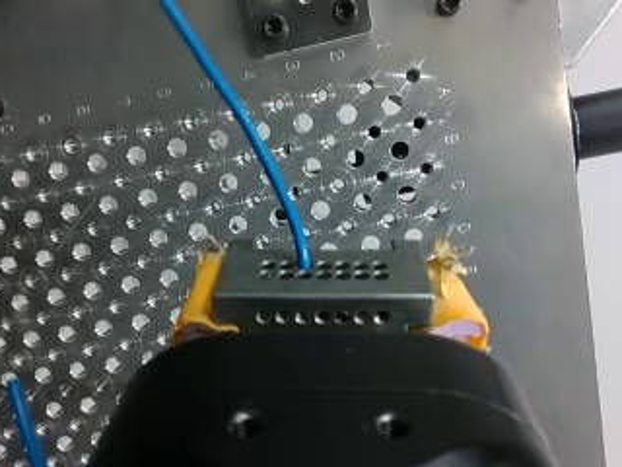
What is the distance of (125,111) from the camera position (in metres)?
0.273

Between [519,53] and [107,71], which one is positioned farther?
[107,71]

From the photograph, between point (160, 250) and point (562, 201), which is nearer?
point (562, 201)

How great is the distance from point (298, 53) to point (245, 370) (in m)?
0.201

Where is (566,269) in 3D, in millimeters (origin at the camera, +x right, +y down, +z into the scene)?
(116, 16, 262)

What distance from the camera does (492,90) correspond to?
0.818 feet

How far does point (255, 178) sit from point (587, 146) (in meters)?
0.156

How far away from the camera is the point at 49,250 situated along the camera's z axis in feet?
0.963

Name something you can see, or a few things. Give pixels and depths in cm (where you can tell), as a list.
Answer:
- grey connector [317, 287]: 11.4 cm
- blue cable [245, 125]

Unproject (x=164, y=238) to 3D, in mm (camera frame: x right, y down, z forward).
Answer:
(-71, 2, 284)

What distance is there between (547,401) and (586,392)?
0.018 m

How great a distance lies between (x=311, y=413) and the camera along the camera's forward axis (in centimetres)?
7.3

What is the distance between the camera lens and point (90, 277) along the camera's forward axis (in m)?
0.294

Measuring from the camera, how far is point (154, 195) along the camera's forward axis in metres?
0.280

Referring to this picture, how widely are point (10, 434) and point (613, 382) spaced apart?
32.9 cm

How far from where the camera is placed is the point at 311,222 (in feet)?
0.895

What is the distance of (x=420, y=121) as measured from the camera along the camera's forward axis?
0.842 ft

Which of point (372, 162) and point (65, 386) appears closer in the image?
point (372, 162)
